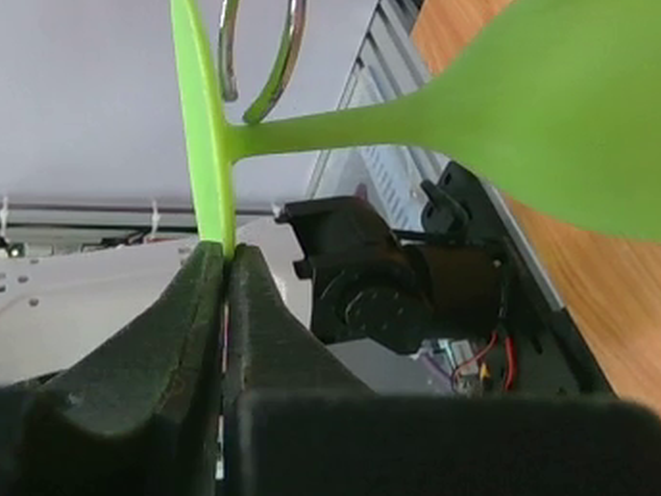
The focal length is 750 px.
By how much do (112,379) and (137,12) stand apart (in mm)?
610

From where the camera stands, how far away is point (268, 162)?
80.4cm

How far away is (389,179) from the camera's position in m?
0.674

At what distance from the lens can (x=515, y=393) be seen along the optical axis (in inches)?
19.47

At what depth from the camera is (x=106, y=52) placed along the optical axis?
25.71 inches

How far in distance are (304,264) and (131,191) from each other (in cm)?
41.5

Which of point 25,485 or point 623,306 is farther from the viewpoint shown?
point 623,306

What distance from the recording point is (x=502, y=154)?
0.497 ft

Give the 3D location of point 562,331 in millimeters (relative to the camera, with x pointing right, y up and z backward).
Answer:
(135, -48, -461)

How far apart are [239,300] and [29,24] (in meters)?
0.594

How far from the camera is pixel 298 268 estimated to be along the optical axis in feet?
1.395

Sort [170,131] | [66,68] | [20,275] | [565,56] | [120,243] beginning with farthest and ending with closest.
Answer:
1. [120,243]
2. [170,131]
3. [66,68]
4. [20,275]
5. [565,56]

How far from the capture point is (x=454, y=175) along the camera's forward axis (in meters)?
0.560

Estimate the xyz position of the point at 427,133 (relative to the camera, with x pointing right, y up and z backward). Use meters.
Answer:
(0.020, 0.024, -0.158)

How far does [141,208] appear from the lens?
31.53 inches

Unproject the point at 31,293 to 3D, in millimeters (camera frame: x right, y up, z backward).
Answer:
(-159, -24, -390)

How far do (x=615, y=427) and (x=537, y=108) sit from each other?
0.388 ft

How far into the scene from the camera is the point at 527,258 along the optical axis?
495mm

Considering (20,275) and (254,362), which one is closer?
(254,362)

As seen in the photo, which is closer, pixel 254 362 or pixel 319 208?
pixel 254 362

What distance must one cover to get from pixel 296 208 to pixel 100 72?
310mm

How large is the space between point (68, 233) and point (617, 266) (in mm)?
564

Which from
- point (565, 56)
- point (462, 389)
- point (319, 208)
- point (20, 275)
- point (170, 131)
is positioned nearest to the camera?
point (565, 56)
